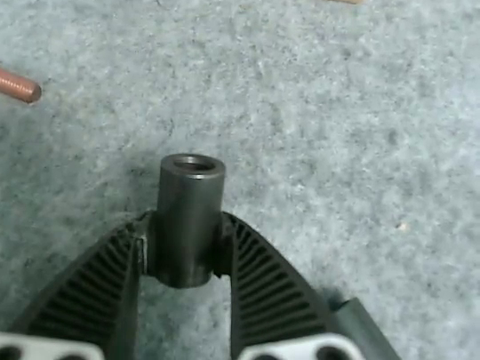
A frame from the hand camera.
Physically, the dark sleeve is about 3.9 centimetres in length.
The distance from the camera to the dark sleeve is 10.9 centimetres.
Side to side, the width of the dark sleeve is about 1.8 centimetres.
